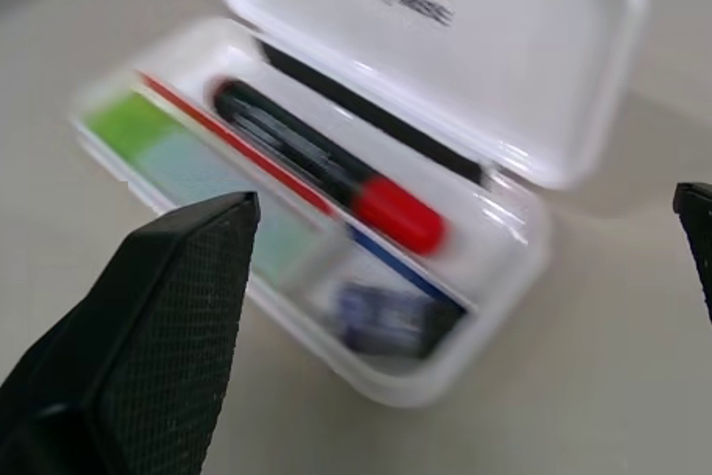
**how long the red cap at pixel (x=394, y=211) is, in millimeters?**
That's around 35 millimeters.

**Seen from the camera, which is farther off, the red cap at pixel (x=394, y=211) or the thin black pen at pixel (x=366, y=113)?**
The thin black pen is more distant.

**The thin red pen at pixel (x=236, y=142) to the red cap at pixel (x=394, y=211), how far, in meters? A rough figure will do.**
Just about 0.07 meters.

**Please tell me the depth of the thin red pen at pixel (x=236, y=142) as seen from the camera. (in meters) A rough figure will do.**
Somewhere near 0.25 meters.

